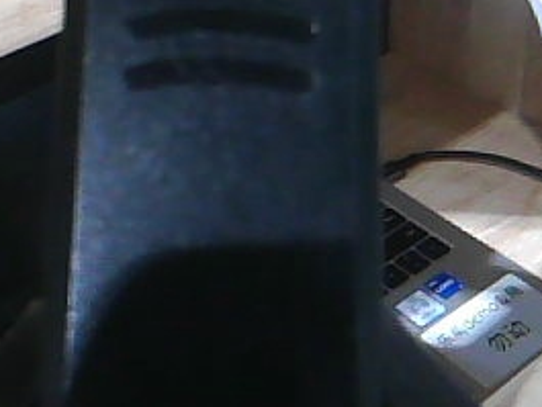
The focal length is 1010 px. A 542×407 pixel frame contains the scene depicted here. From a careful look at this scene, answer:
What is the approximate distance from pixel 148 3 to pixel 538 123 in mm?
706

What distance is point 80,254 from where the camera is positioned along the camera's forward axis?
93 mm

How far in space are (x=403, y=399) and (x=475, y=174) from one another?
0.638 metres

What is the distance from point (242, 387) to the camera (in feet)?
0.307

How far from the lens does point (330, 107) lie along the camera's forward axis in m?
0.095

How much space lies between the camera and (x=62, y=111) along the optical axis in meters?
0.094

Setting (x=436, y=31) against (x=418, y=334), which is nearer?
(x=418, y=334)

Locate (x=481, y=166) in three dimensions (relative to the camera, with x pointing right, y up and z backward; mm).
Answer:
(149, 27, -732)

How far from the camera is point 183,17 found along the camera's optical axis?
0.307 ft

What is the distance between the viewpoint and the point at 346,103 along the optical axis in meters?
0.095

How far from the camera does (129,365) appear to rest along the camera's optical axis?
0.306ft

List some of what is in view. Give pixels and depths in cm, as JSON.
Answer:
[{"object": "stapler", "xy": [219, 138], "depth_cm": 9.4}]

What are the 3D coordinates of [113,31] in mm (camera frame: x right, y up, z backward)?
(-15, 16, -94)

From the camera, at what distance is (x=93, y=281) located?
0.306ft

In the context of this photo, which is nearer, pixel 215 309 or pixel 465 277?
pixel 215 309

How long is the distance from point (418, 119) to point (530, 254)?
16.2cm

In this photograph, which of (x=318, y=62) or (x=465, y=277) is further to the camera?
(x=465, y=277)

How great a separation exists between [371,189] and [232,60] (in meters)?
0.018
